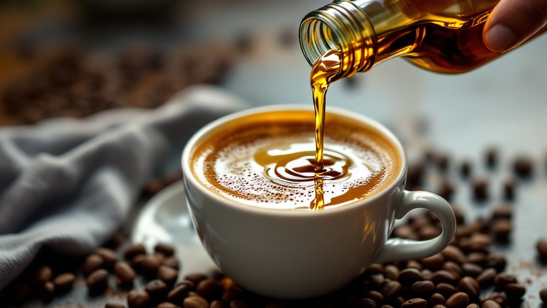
- Judging by the image, how wide do you think the coffee cup handle is in inches?
= 1.0
- what length is the coffee cup handle
Report lengths in inches.
= 1.4
- The white ceramic cup length in inches?
= 4.1
- Camera-wise, the coffee cup handle or the white saucer, which is closer?
= coffee cup handle
